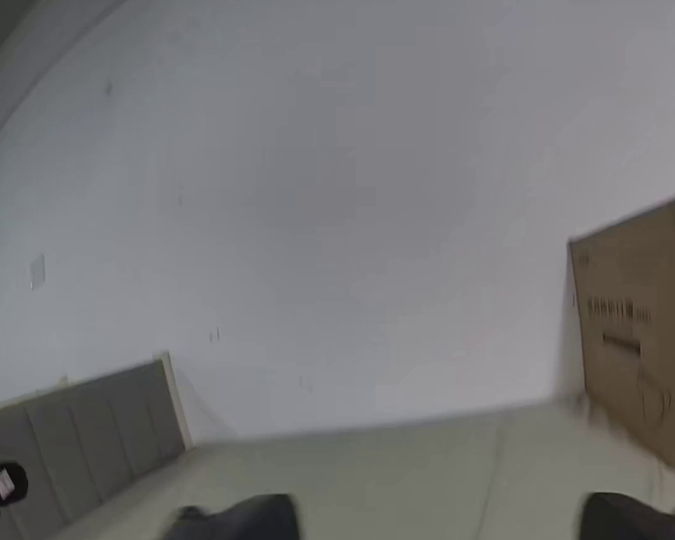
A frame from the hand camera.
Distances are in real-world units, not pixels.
the spot at column 630, row 92 to the spot at column 251, row 487 dist: 1762 millimetres.
the spot at column 279, row 348 → the spot at column 507, row 254 length: 815 millimetres.
depth of the spot at column 279, row 348: 1205 millimetres.
depth of the spot at column 251, row 487: 781 millimetres.
the spot at column 295, row 299 distance from viewpoint: 1199 millimetres.
straight-line distance the spot at column 295, row 299 to the spot at column 556, row 402: 911 millimetres.
